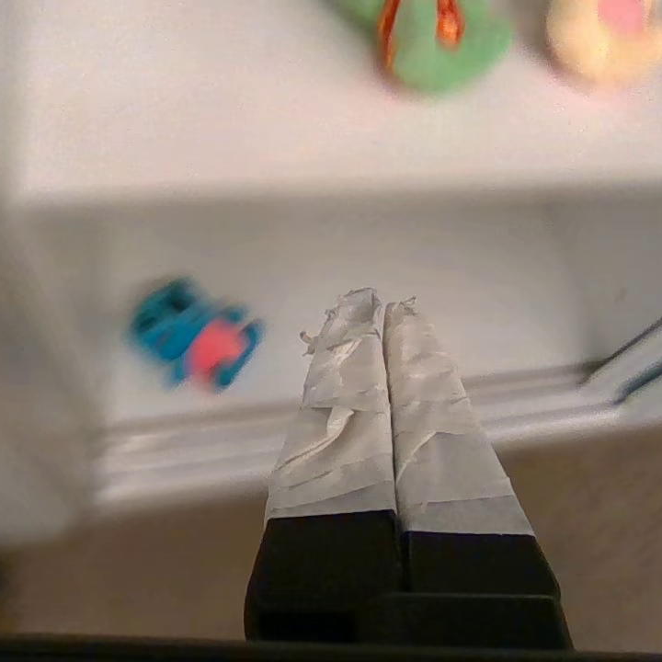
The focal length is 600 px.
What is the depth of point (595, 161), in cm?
48.3
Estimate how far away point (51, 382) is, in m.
0.566
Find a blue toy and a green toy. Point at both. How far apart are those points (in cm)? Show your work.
Blue toy: pixel (194, 334), depth ≈ 75.3 cm
Green toy: pixel (437, 41), depth ≈ 45.2 cm
Gap across the image ≈ 33.1 cm
Depth gap = 75.3 - 45.2 = 30.1 cm
Total distance = √(gap across the image² + depth gap²) = √(33.1² + 30.1²) = 44.7 cm
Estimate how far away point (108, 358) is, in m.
0.786
